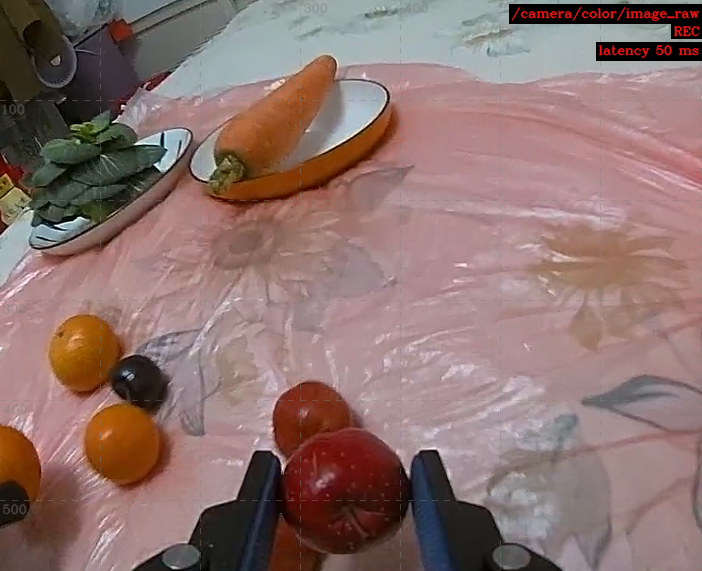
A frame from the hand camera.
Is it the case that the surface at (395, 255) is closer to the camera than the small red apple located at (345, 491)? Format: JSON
{"estimate": false}

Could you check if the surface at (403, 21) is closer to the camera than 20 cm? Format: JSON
{"estimate": false}

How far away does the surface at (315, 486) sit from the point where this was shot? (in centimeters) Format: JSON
{"estimate_cm": 10.2}

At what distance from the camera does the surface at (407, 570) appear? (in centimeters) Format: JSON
{"estimate_cm": 13.6}

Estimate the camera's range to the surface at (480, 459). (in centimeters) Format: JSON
{"estimate_cm": 15.8}

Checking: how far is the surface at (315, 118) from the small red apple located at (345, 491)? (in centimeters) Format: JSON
{"estimate_cm": 33.5}

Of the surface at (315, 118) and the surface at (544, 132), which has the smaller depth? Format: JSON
{"estimate": "surface at (544, 132)"}

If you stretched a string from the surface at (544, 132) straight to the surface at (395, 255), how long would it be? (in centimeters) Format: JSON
{"estimate_cm": 13.7}

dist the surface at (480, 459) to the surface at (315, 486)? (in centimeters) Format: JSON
{"estimate_cm": 7.9}

